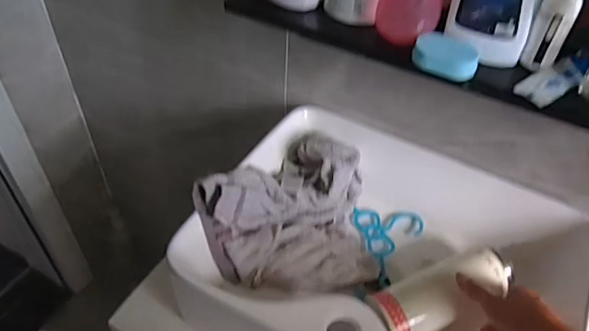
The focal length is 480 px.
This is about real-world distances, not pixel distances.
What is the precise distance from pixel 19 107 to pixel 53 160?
0.193 meters

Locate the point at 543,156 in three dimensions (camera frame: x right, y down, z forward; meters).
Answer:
(0.340, -0.013, 0.654)

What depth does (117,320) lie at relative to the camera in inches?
26.15

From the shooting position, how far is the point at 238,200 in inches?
25.49

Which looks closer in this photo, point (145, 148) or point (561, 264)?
point (561, 264)

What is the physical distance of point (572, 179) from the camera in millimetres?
652

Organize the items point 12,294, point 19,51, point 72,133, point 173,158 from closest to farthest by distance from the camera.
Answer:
point 19,51, point 72,133, point 173,158, point 12,294

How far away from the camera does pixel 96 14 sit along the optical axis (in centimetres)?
105.6

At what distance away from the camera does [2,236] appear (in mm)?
1470

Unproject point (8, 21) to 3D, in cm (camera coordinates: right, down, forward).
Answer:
(-57.8, -29.2, 96.7)

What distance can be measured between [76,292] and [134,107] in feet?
2.128

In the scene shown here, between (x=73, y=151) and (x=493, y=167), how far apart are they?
3.416ft

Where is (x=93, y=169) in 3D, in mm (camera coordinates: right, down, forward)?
(-564, 11, 1341)

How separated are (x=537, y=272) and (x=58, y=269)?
1273mm

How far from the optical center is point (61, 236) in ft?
4.371

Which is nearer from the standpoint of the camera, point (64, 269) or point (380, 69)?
point (380, 69)

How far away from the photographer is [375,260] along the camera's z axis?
2.333 feet

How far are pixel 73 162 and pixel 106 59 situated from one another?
0.303m

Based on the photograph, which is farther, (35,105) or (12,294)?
(12,294)

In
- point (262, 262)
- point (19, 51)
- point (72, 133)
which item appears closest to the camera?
point (262, 262)

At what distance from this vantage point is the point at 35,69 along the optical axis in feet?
3.530

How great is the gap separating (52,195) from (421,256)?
975 millimetres

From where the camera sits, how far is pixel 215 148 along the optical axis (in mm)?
1377
